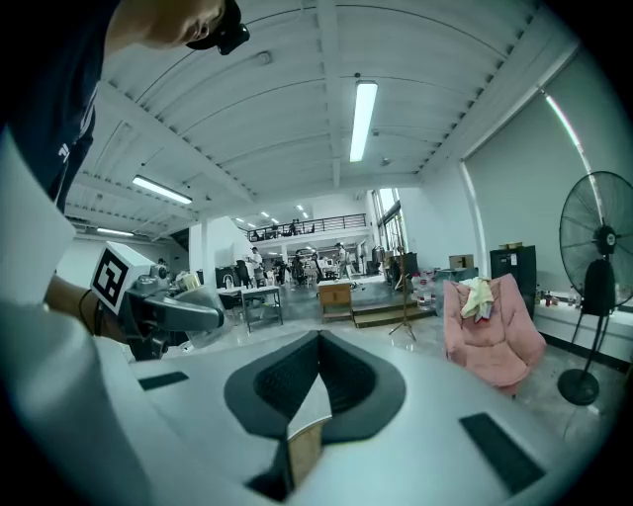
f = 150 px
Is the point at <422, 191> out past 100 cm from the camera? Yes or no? yes
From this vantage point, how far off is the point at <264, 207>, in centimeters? 335.0 cm
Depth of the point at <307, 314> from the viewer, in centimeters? 314.9 cm
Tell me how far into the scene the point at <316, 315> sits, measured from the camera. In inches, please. 122.8 in
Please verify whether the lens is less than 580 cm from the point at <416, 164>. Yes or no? yes
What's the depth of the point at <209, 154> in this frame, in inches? 67.1 in
